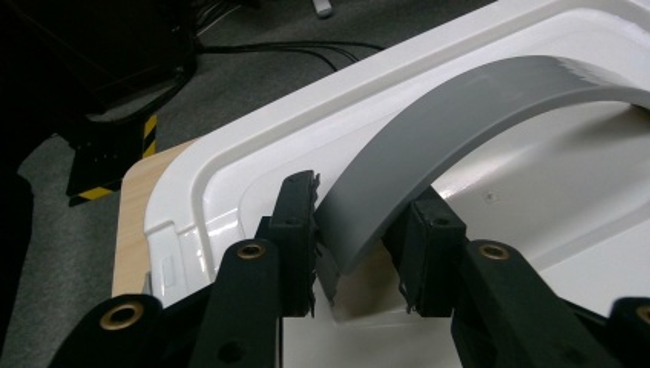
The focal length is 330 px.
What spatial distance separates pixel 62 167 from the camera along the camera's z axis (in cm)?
136.9

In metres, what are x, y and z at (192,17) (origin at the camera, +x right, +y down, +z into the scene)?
(-0.662, -0.838, 1.669)

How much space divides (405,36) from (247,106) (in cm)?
68.9

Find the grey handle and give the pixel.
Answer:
(460, 108)

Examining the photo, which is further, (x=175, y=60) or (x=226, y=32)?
(x=226, y=32)

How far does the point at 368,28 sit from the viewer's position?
1.395 meters

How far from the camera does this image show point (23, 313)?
103.3 cm

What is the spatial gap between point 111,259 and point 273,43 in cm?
107.3

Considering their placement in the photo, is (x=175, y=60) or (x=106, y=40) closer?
(x=106, y=40)

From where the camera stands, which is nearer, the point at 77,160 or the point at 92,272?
the point at 92,272

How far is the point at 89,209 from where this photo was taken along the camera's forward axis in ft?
3.974

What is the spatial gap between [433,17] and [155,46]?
1.144m

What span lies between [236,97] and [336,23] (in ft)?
1.812

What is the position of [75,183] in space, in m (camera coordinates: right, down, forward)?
(-0.936, 0.000, 1.245)

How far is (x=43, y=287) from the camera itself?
3.510 ft

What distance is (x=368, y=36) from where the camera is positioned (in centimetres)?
137.2

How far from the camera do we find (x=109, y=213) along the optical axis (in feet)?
3.867

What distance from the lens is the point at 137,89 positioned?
1459 mm
